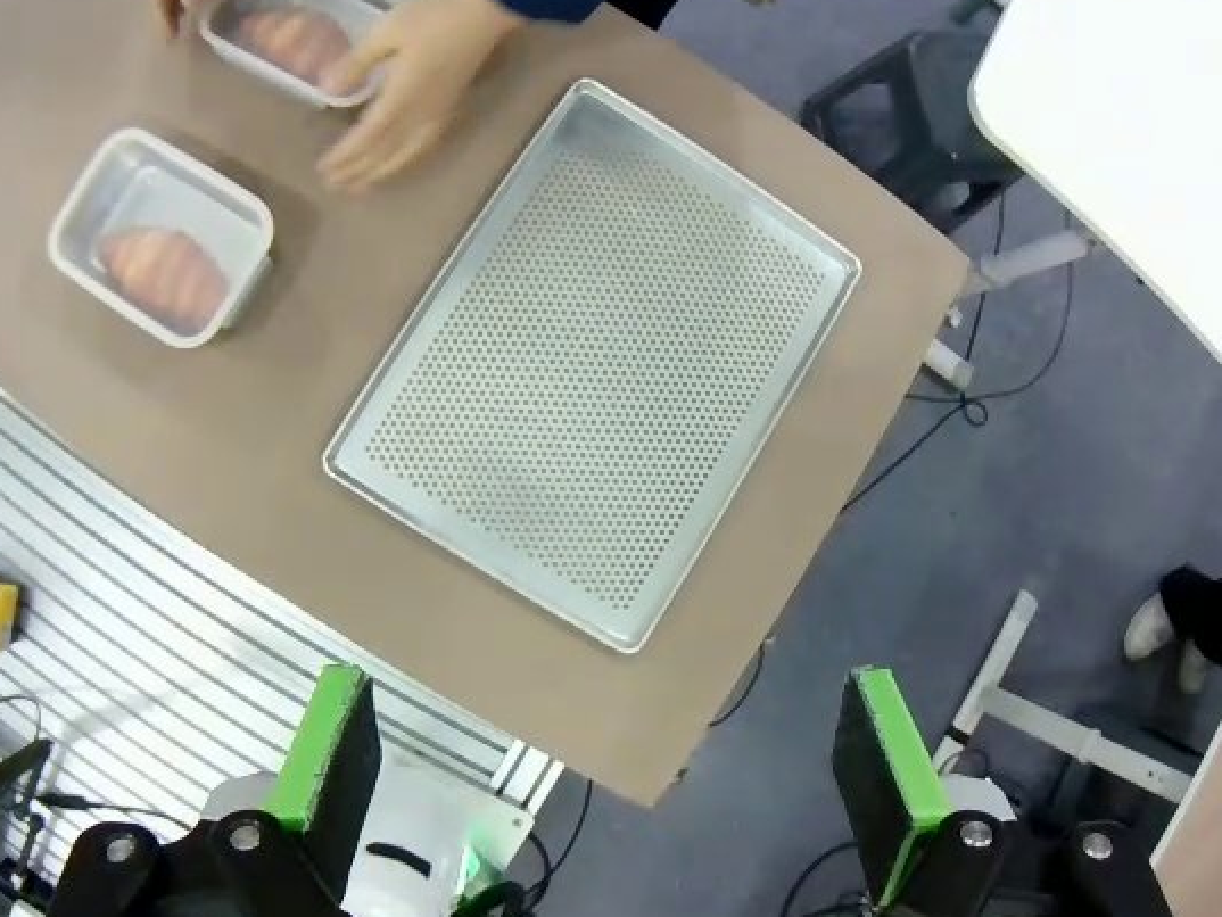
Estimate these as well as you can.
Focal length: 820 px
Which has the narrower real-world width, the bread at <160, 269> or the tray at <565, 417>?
the bread

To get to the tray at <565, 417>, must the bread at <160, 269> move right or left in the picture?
right

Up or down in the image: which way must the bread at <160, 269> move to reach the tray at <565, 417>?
down

